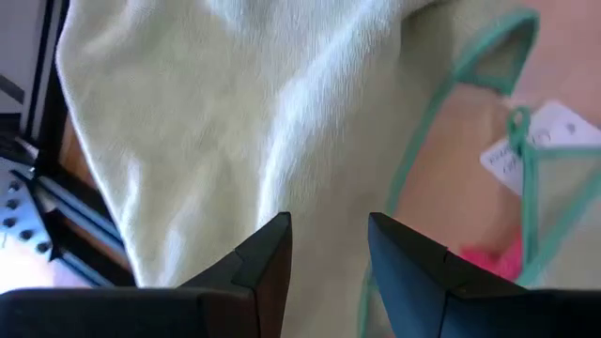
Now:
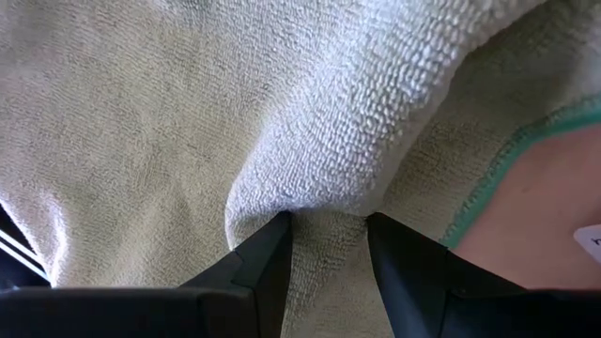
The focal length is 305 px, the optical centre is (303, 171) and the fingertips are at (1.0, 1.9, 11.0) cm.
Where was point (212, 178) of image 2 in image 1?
[249, 146]
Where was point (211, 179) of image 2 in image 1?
[249, 146]
